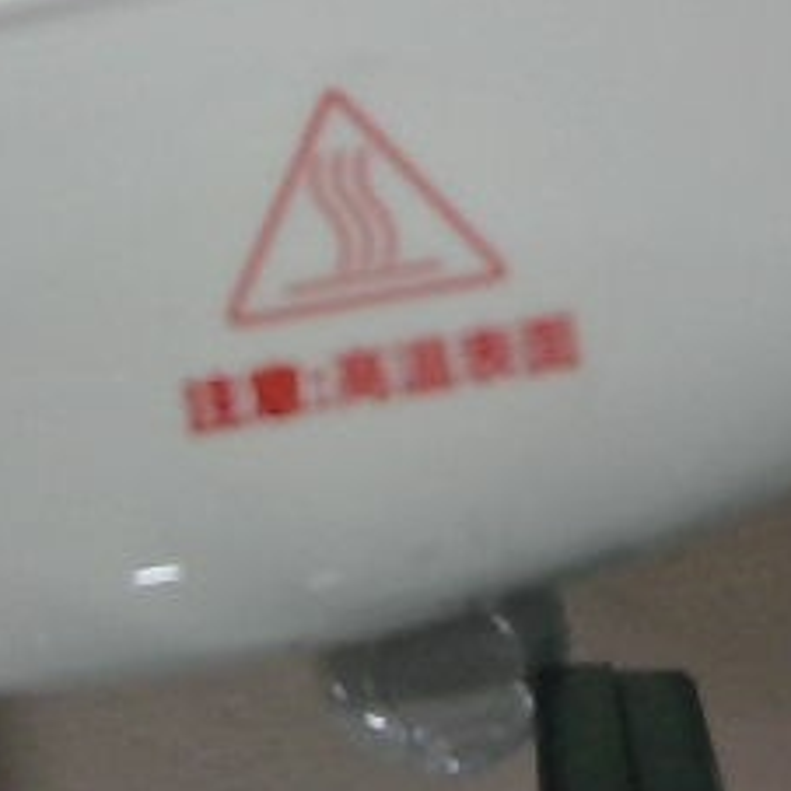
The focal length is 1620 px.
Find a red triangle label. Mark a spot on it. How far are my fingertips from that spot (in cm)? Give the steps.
Where the fingertips would meet: at (617, 782), depth ≈ 16.0 cm
Red triangle label: at (358, 236), depth ≈ 10.3 cm
Forward = object depth - fingertip depth = 10.3 - 16.0 = -5.7 cm
Right of the fingertips ≈ -2.0 cm
Down from the fingertips ≈ -5.6 cm
Total distance = sqrt(forward^2 + right^2 + down^2) = sqrt((-5.7)^2 + (-2.0)^2 + (-5.6)^2) = 8.2 cm
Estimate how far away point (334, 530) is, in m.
0.105
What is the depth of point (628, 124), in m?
0.103
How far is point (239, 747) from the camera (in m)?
0.268
